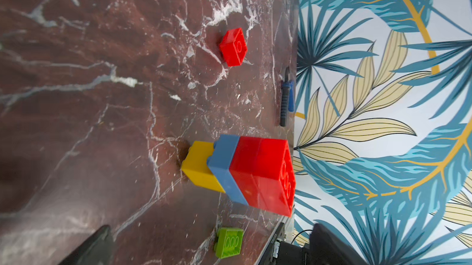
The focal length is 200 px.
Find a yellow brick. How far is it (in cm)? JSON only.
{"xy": [195, 168], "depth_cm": 18.6}
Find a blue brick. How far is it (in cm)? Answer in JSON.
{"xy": [226, 144], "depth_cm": 17.0}
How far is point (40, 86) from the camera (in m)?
0.104
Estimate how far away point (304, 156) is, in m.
0.763
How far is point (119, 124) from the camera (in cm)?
14.3
